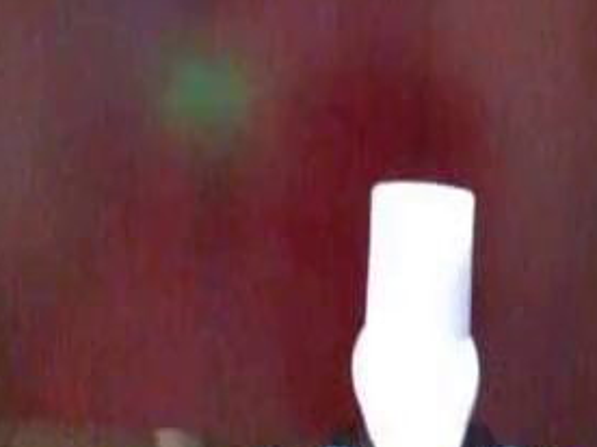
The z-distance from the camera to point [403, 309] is 188mm.
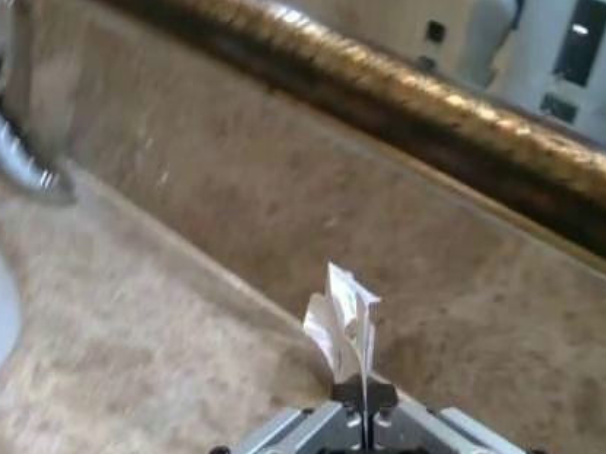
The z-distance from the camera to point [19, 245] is 356mm.
